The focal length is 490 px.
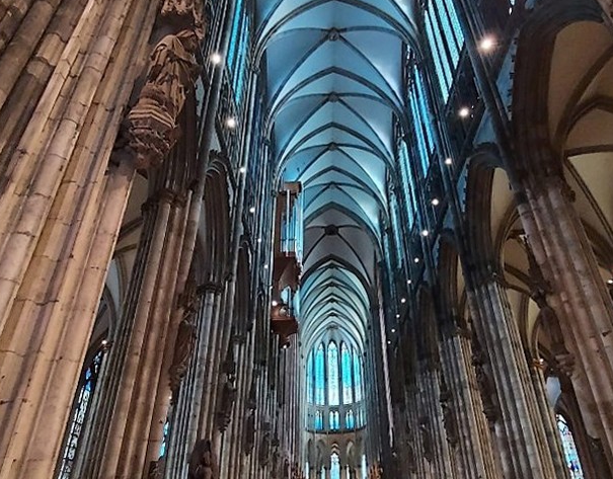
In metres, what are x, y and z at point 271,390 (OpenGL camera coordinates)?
(-1.61, -7.20, -23.49)

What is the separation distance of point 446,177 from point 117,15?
11.8 metres

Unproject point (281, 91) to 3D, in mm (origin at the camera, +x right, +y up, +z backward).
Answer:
(-1095, 6854, -22546)

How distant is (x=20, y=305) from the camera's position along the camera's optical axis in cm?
365

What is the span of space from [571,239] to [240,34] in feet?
40.9

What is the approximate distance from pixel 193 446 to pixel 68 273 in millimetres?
8168

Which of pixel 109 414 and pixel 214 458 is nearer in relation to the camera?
pixel 109 414

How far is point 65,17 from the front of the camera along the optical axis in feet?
15.6

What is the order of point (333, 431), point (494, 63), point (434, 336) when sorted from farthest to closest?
point (333, 431) → point (434, 336) → point (494, 63)

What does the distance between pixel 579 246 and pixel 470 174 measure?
497 cm

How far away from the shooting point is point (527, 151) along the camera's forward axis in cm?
992

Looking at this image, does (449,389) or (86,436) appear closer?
(86,436)

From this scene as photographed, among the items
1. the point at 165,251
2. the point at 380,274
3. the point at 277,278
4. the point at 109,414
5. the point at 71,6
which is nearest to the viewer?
the point at 71,6

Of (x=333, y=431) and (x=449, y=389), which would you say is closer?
(x=449, y=389)

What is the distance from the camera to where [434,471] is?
58.0ft

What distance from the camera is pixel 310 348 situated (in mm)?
45380

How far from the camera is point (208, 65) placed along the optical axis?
11.6 metres

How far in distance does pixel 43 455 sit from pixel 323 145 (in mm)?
26208

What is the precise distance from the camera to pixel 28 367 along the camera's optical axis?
11.5 feet

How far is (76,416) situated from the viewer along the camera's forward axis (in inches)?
770

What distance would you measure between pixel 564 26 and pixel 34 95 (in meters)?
9.20

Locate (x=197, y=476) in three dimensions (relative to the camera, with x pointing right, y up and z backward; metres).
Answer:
(-1.88, -4.15, -8.72)

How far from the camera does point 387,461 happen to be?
29.6 metres
